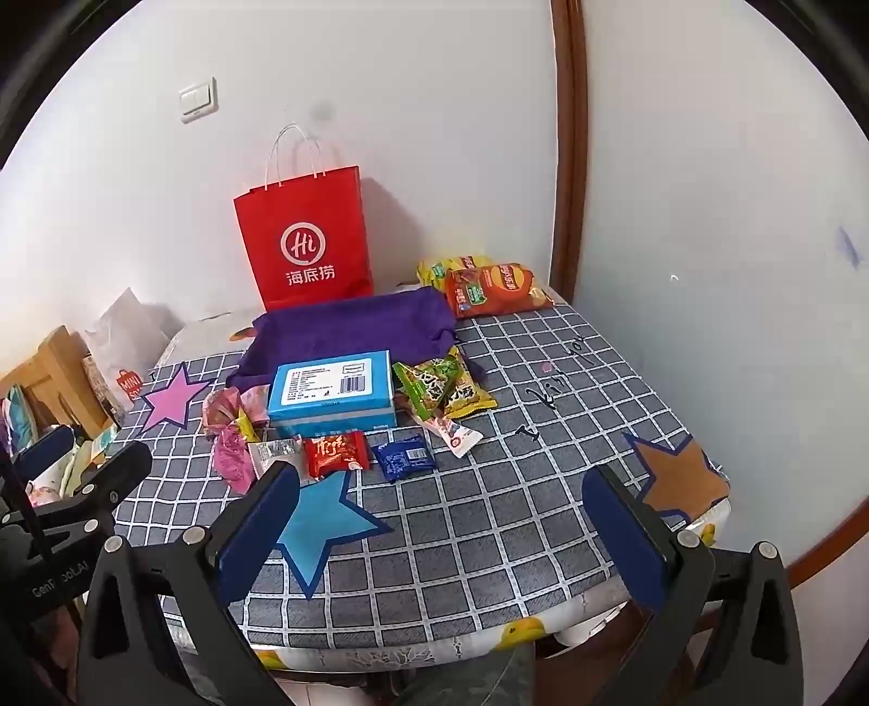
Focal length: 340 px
Q1. If held right in front of the wrist camera, which would block more of the view, the small blue packet at (405, 456) or the red snack pack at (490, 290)?
A1. the red snack pack

Q2. Could the robot's hand more easily wrap fully around the small blue packet at (405, 456) than around the red paper bag at (303, 226)?
A2. yes

Q3. In a left-to-right scan of the image, is the red paper bag at (303, 226) met after or before the midpoint?
A3. before

